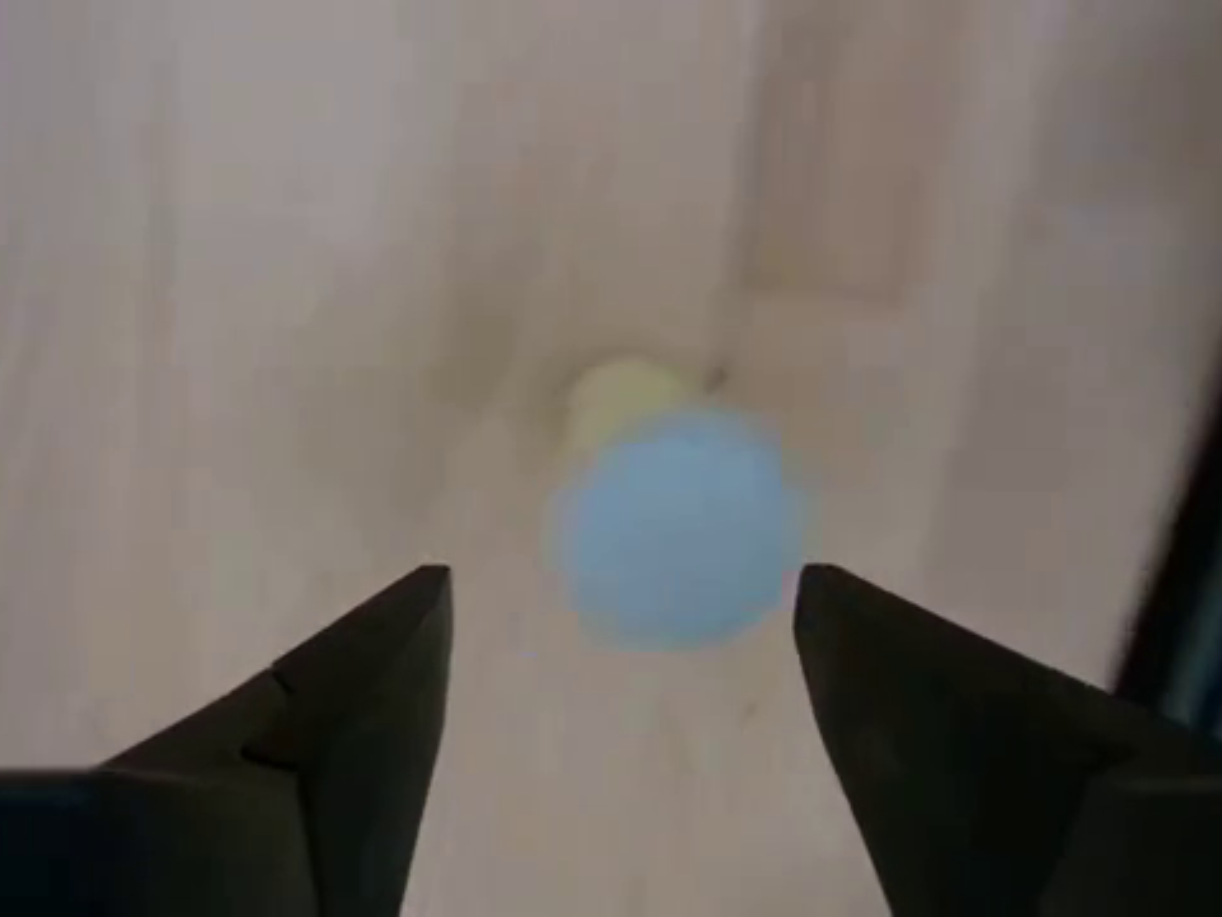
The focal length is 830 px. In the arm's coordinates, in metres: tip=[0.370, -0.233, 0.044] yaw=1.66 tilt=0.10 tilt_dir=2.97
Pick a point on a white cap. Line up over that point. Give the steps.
White cap: pixel (673, 528)
Going straight down, the gripper lands at: (593, 506)
Error right in the picture ≈ 0.004 m
Error up in the picture ≈ 0.018 m (as if seen from straight overhead; perspective puts the point's pixel below the landing spot)
Picture right, in the arm's axes = (cos(yaw), sin(yaw)) = (cos(1.66), sin(1.66)) = (-0.089, 0.996)
Picture up, in the arm's axes = (-sin(yaw), cos(yaw)) = (-0.996, -0.089)
Move = error right · picture right + error up · picture up = 0.004 · (-0.089, 0.996) + 0.018 · (-0.996, -0.089) = (-0.018, 0.002) m
Target = tip + move = (0.370, -0.233) + (-0.018, 0.002) = (0.352, -0.231) m
Length of the move = √((-0.018)² + 0.002²) = 0.018 m
Already lined up (within 0.02 m)? 0.018 < 0.02, so yes
